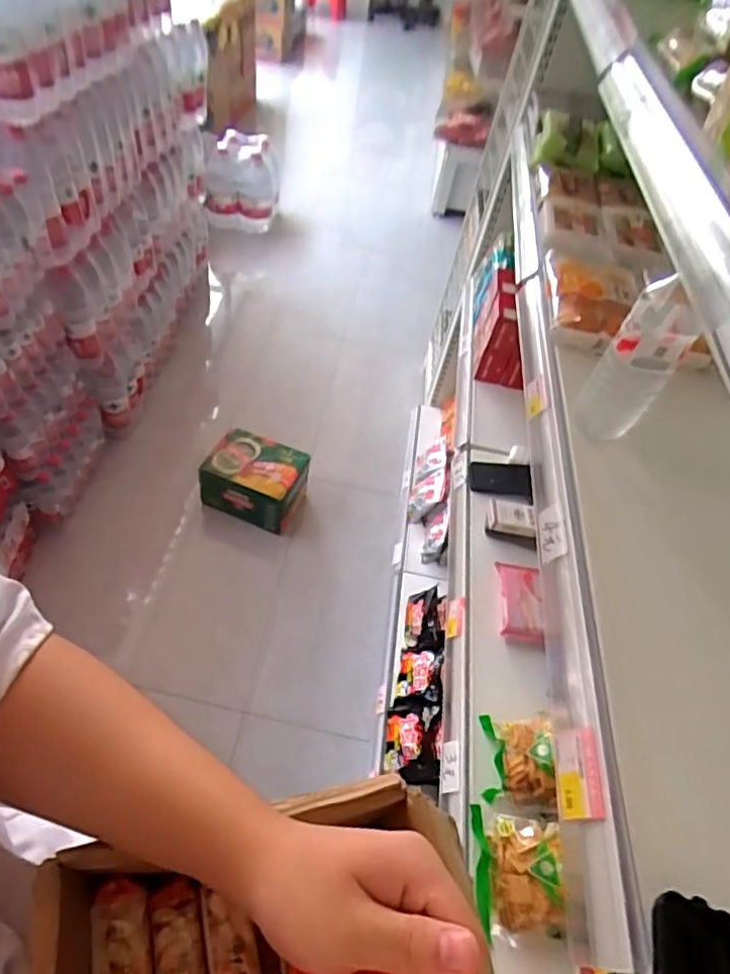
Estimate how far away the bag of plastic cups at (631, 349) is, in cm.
66.7
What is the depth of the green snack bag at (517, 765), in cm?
82.9
